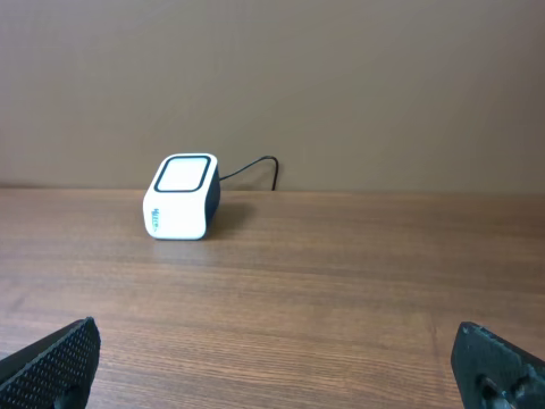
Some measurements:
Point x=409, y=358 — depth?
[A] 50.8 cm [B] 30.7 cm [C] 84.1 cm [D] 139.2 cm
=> B
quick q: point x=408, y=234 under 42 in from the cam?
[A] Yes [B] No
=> A
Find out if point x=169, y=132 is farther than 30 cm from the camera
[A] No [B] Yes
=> B
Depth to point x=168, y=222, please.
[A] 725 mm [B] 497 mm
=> B
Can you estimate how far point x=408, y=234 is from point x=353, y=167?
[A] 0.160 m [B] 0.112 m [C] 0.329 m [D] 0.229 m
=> A
